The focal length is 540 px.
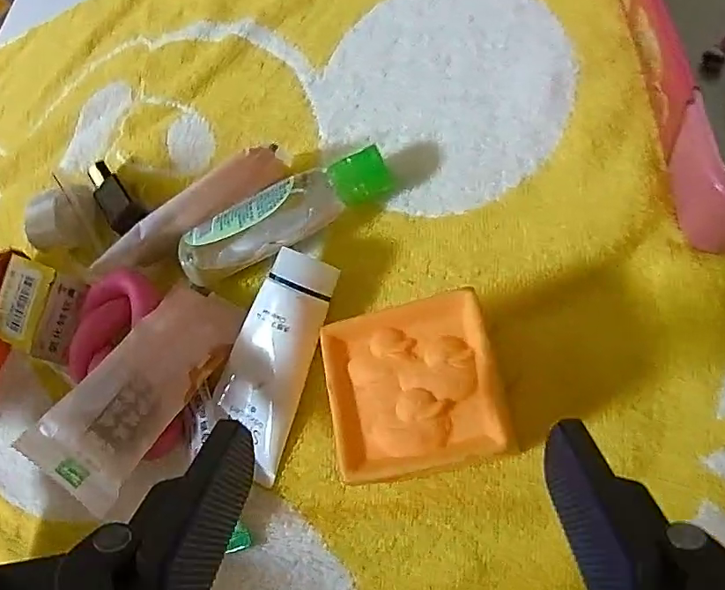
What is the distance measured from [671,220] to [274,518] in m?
0.201

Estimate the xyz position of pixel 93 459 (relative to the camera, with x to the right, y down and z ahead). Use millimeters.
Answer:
(-105, 64, 186)

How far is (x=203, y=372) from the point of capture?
0.716 ft

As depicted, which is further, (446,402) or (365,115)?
(365,115)

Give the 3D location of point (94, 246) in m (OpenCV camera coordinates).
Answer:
(-0.152, -0.026, 0.281)

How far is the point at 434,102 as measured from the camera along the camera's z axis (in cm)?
22.4

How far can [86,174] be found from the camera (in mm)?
311

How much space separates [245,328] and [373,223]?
0.068m

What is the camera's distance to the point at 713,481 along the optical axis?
154mm

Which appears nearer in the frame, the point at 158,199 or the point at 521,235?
the point at 521,235

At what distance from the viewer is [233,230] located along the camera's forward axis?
223 millimetres

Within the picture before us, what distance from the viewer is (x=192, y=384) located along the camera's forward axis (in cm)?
21.5

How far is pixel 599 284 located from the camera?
0.185 m

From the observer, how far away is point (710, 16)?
0.190m

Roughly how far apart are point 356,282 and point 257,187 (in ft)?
0.206

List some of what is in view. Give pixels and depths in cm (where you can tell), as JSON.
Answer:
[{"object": "pink ring", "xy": [114, 314]}, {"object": "green cap", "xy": [360, 175], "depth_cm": 21.6}, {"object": "pink tin container", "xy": [700, 182]}, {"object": "white tube", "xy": [282, 358], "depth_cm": 21.3}, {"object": "sachet", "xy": [128, 402], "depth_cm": 19.9}, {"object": "paler orange square block", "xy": [416, 389]}]

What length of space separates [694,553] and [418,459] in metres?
0.103
